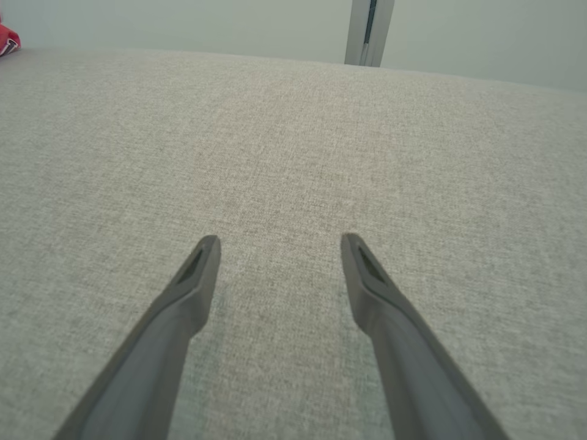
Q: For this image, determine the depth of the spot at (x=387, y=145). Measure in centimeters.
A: 19.0 cm
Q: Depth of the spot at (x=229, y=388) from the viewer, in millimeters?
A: 96 mm
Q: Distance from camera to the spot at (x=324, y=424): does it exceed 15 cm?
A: no
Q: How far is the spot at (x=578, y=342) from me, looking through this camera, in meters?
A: 0.112 m
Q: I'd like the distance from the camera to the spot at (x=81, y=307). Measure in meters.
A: 0.110 m
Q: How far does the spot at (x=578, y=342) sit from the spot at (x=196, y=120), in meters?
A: 0.222 m
